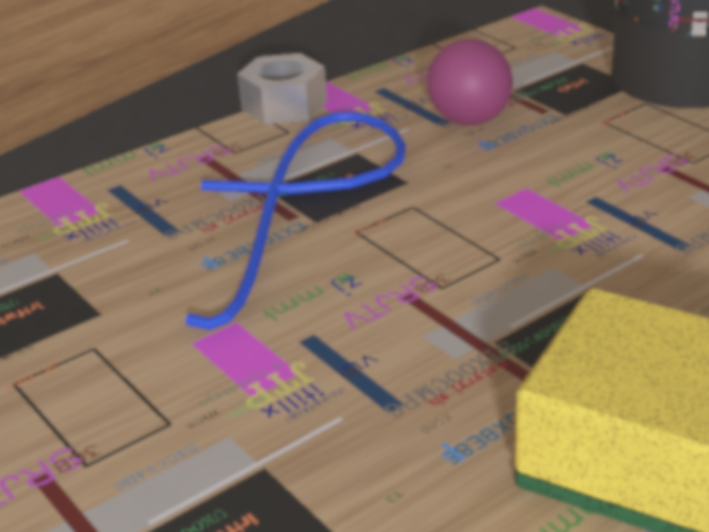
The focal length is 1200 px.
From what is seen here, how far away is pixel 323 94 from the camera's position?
625mm

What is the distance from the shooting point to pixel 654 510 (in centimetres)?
35.9

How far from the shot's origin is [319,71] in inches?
24.24

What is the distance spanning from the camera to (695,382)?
362 mm

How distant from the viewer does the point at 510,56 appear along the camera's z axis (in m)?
0.668

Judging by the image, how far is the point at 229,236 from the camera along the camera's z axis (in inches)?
20.67

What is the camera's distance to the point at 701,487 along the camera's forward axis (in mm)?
345

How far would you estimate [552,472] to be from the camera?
37.3 cm

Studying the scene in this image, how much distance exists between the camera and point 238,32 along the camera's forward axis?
2.850 metres
